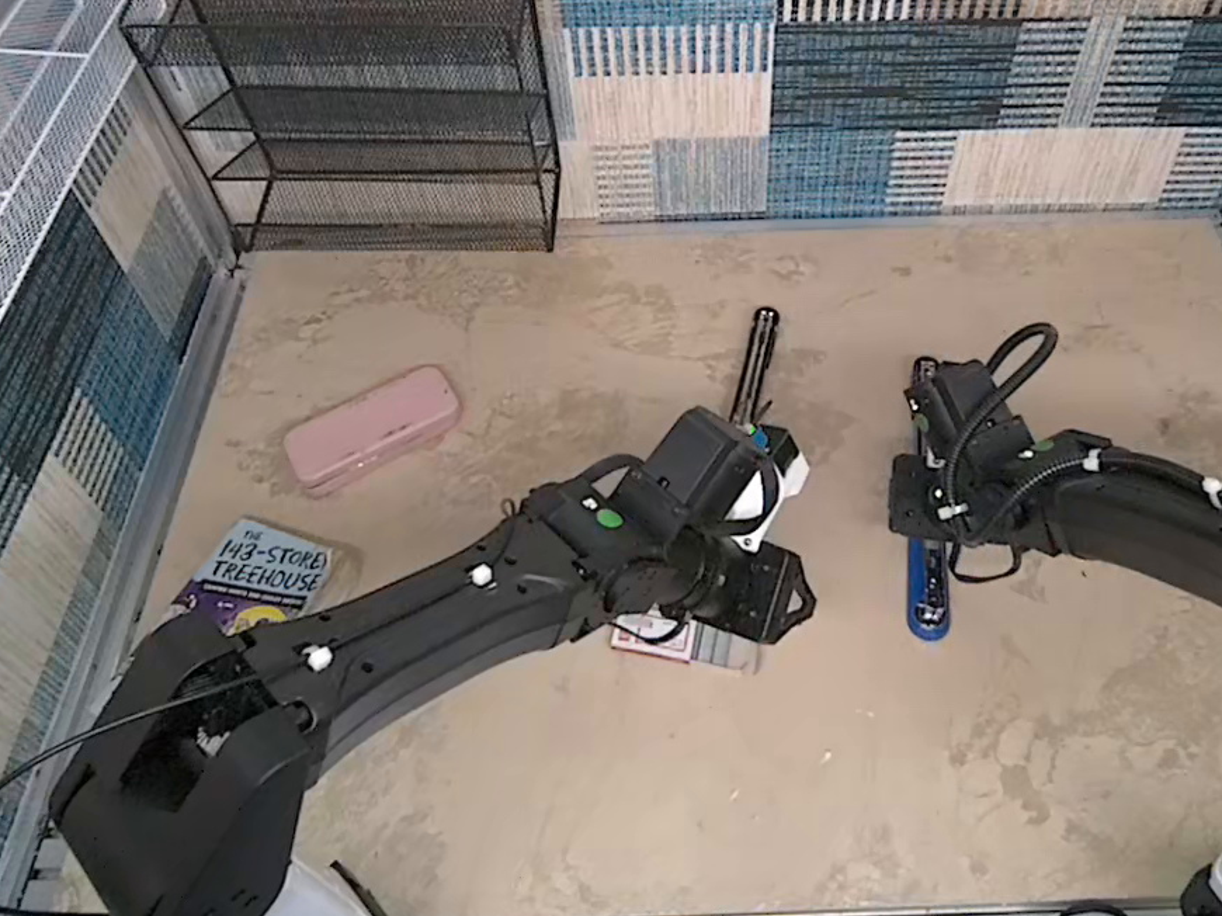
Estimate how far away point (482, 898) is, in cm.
79.4
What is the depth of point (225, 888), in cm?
44.1
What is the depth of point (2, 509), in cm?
86.4
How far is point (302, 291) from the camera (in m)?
1.197
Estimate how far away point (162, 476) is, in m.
1.067
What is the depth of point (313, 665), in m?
0.469
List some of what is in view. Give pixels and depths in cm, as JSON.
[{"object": "black stapler", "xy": [764, 323], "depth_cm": 111.9}, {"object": "purple paperback book", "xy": [257, 573], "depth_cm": 93.5}, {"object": "pink pencil case", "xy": [326, 447], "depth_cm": 101.8}, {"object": "black mesh shelf rack", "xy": [336, 92], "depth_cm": 112.5}]
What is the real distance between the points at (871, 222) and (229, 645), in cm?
95.9
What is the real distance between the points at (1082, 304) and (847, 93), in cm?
34.9
